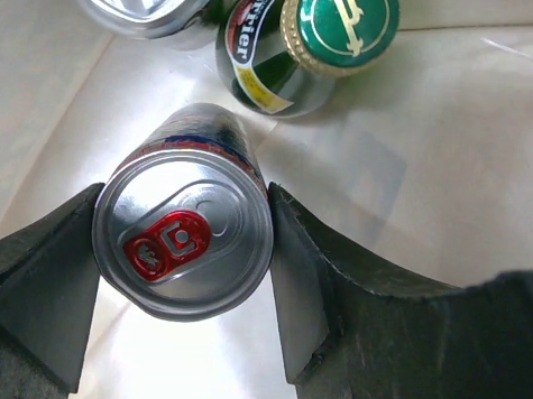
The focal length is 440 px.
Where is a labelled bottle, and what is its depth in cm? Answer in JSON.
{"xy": [296, 34], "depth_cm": 11.0}
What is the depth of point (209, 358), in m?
0.221
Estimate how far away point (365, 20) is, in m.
0.105
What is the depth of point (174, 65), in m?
0.293
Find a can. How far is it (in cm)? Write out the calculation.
Pixel: (184, 224)
Opposite edges: (123, 292), (254, 160)
Span in pixels = √((254 − 123)² + (292 − 160)²) = 186 px
True span ≈ 5.4 cm
Depth = focal length × true span / span in pixels = 440 × 5.4 / 186 = 12.8 cm
